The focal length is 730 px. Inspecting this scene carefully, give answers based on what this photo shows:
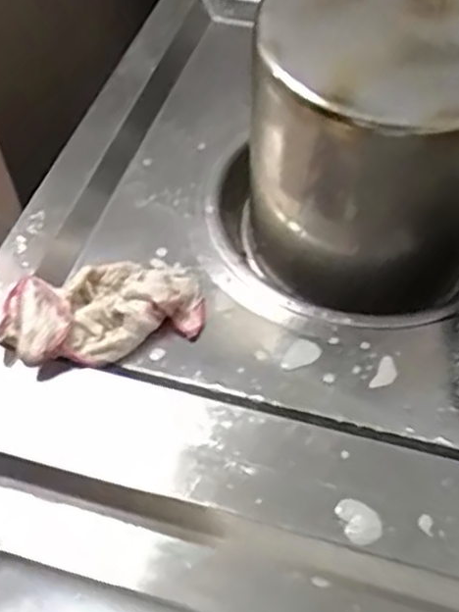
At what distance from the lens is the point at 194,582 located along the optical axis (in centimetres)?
47.4

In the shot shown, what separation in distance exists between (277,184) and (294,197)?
0.019 metres

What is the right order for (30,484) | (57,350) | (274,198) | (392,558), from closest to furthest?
1. (392,558)
2. (30,484)
3. (57,350)
4. (274,198)

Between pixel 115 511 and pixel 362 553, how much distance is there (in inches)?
6.51

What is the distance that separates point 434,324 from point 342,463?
14.6cm

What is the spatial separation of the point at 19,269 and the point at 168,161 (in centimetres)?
18.2

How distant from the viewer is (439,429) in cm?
53.3

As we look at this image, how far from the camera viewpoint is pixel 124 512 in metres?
0.488

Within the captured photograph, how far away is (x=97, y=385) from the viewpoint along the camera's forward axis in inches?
21.55

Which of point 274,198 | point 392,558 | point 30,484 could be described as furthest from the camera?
point 274,198

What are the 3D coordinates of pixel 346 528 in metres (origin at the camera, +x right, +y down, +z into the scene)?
(0.076, 0.143, 0.467)

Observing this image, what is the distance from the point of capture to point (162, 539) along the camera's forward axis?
482 millimetres

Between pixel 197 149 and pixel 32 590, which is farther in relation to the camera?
pixel 197 149

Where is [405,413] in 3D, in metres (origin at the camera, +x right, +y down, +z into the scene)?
(0.132, 0.081, 0.545)

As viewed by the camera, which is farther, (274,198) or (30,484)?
(274,198)

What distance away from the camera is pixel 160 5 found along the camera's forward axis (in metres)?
0.858

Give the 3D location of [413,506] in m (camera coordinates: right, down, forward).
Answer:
(0.121, 0.132, 0.473)

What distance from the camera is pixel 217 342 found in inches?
23.44

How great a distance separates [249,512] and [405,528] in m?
0.101

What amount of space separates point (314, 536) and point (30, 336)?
247mm

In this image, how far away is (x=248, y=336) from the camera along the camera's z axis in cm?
59.9

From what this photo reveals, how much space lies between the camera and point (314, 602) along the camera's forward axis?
18.18 inches

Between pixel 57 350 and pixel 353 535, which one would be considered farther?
pixel 57 350
